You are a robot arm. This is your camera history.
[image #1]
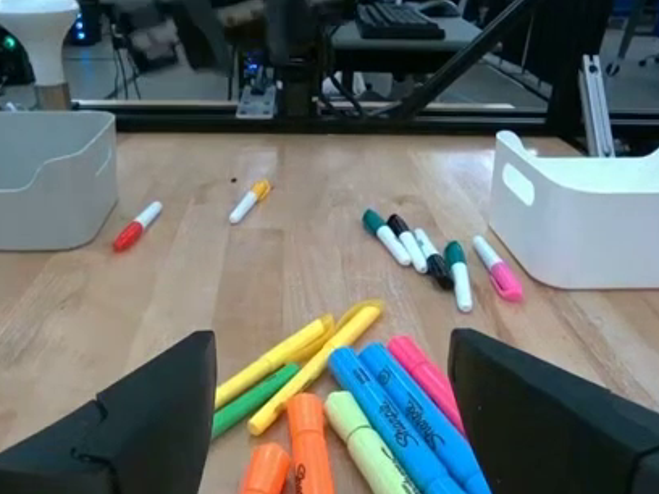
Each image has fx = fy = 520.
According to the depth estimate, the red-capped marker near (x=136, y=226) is 0.443 metres from the camera.
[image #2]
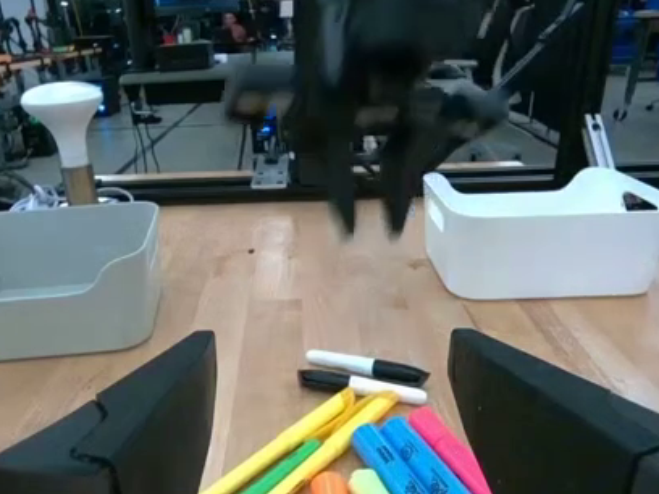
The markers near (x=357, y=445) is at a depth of 0.294 metres.
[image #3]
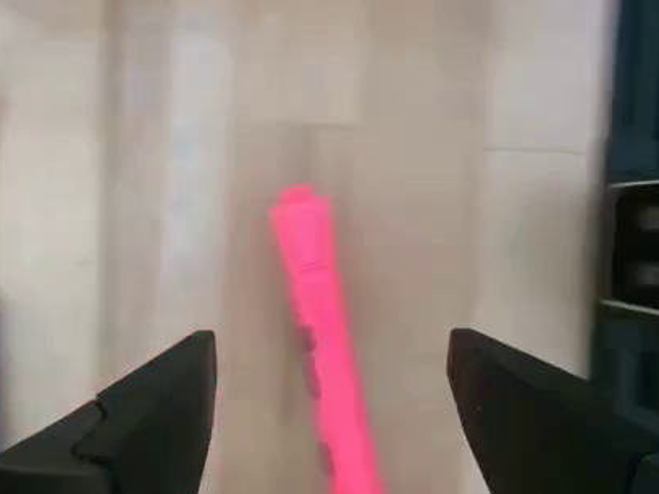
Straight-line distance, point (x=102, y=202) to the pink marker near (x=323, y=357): 0.098 metres.
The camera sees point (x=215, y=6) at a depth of 0.188 metres.
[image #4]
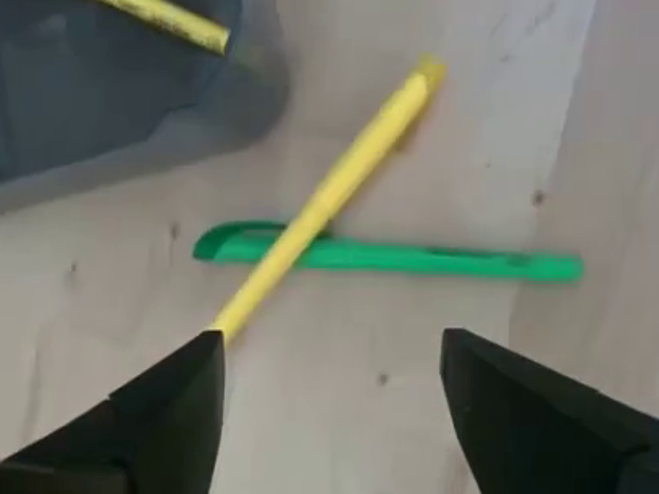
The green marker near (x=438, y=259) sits 0.194 metres from the camera.
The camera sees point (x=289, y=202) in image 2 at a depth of 0.725 metres.
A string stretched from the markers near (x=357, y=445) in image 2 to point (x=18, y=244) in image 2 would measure 0.379 metres.
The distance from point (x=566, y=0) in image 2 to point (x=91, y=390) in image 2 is 0.720 metres.
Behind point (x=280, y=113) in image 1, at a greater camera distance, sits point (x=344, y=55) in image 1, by 0.328 metres.
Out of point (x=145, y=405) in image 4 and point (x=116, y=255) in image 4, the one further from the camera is point (x=116, y=255) in image 4.
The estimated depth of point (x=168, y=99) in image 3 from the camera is 0.186 metres.
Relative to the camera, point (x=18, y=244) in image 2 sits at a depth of 0.474 metres.
